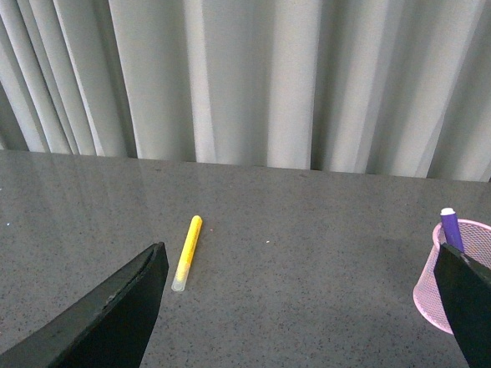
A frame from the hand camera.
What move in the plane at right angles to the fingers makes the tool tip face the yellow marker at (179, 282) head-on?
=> left 11.5 centimeters / down 23.2 centimeters
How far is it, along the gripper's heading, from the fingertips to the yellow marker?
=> 21.4 centimeters
